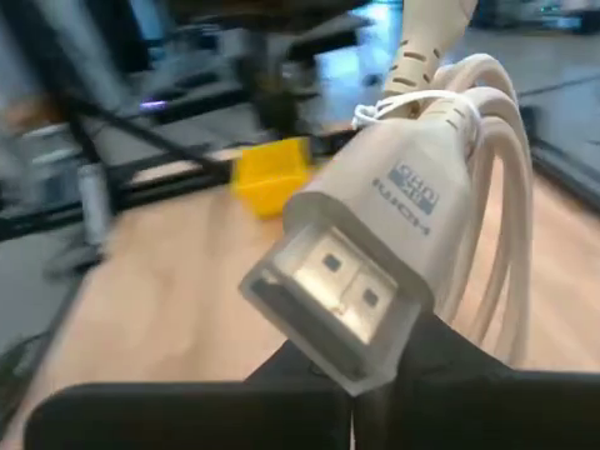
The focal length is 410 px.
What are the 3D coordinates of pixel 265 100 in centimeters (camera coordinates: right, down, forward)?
(-6.1, -22.5, 73.9)

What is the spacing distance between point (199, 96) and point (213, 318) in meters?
0.872

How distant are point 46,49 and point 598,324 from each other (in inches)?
33.06

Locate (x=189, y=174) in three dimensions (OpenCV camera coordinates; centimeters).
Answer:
(-23.0, -10.6, 86.1)

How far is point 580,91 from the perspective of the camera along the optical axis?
109.10 inches

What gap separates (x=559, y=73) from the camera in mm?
3117

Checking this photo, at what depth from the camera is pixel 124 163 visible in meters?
0.824

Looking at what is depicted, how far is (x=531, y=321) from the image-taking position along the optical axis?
15.64 inches

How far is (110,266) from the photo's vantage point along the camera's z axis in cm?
66.5

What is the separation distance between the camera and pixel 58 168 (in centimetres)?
206.5

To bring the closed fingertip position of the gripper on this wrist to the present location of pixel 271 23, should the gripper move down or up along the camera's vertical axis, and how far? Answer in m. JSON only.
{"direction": "up", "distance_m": 0.195}

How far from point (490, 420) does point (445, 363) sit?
0.068 feet

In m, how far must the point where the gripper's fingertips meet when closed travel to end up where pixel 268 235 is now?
0.530

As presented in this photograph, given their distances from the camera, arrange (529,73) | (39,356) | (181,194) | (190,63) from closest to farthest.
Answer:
(39,356), (181,194), (190,63), (529,73)

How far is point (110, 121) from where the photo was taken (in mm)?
731

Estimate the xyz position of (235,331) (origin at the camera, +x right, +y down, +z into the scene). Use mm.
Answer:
(-75, 127, 484)

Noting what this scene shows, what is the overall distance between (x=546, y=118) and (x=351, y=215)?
305.7cm

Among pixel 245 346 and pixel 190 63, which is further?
pixel 190 63

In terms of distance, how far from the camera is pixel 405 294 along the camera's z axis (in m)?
0.071

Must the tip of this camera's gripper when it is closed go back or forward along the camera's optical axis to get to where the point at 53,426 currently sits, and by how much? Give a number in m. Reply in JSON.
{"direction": "back", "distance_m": 0.072}

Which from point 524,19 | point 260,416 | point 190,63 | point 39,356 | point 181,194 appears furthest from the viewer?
point 524,19

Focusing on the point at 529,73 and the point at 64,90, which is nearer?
the point at 64,90

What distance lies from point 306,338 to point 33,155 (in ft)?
8.004

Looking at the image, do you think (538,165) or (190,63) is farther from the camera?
(190,63)

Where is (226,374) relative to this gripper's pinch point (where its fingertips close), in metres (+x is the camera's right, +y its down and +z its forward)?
(-0.093, 0.140, 0.327)

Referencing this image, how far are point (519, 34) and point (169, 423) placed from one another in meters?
5.194

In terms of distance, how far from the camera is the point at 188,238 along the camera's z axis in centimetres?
68.5
